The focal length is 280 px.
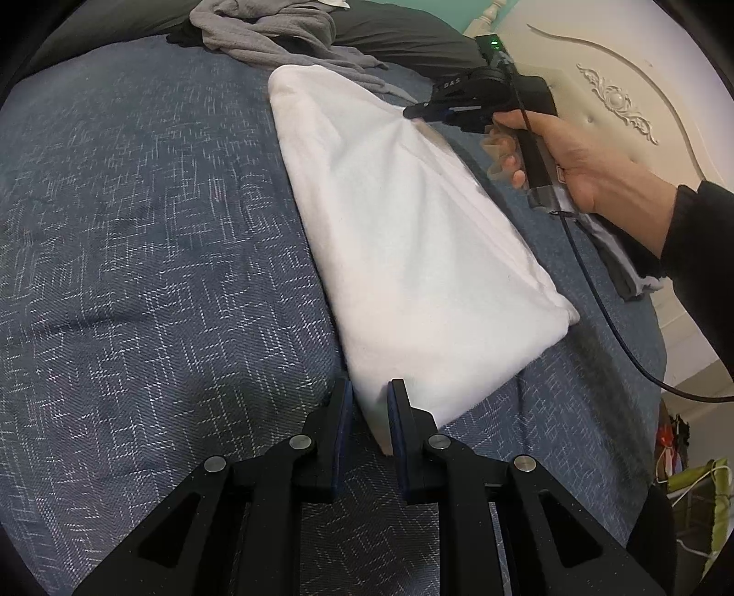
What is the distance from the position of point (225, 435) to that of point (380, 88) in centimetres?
51.6

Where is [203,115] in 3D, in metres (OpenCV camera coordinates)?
(-0.143, -0.165, 0.165)

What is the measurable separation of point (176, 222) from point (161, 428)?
0.103m

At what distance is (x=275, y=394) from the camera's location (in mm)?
107

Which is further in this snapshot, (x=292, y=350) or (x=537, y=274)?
(x=537, y=274)

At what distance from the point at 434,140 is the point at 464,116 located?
44 mm

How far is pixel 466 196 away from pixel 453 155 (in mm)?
65

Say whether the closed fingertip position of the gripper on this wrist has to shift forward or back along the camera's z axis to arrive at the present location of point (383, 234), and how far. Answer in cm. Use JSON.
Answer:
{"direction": "forward", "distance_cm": 2.3}

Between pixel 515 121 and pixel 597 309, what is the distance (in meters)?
0.303

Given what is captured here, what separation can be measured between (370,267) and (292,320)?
47 millimetres

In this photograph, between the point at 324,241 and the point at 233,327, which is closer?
the point at 233,327

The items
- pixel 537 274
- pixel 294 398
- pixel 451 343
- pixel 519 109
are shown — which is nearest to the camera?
pixel 294 398

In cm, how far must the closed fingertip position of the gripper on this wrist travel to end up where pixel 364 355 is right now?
1.5

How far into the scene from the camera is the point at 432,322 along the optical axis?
0.453 feet

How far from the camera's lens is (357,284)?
0.134 m

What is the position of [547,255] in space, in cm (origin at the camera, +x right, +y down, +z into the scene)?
(23.0, -6.7, 30.4)

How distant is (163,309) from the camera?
98 millimetres

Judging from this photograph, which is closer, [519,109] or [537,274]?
[519,109]

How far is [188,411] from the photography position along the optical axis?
0.286 feet

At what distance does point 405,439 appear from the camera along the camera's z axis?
80 mm

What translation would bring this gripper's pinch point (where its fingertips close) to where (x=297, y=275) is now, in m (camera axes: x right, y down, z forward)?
(-0.036, -0.051, 0.005)

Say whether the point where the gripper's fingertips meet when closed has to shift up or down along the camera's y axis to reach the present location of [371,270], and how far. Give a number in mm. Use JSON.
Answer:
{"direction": "up", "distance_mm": 53}

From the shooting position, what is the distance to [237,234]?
0.430ft

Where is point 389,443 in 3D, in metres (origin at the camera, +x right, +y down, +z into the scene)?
(0.009, 0.061, 0.114)

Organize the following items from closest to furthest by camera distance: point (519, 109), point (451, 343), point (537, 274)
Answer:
1. point (451, 343)
2. point (519, 109)
3. point (537, 274)

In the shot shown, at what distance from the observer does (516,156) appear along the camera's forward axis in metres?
0.183

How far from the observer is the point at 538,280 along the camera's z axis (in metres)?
0.210
